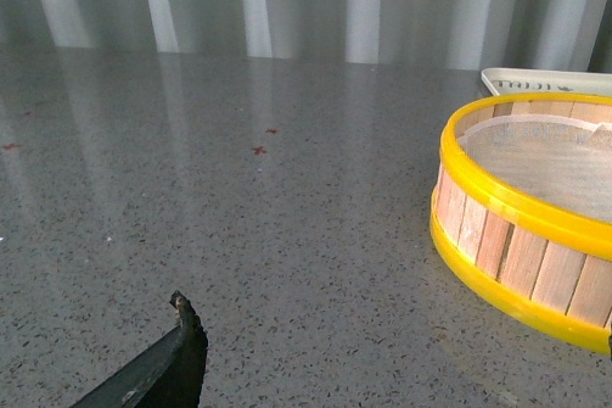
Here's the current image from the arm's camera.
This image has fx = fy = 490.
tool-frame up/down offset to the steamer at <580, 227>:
35 mm down
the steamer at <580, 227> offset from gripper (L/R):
88 mm right
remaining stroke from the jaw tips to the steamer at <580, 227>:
108 mm
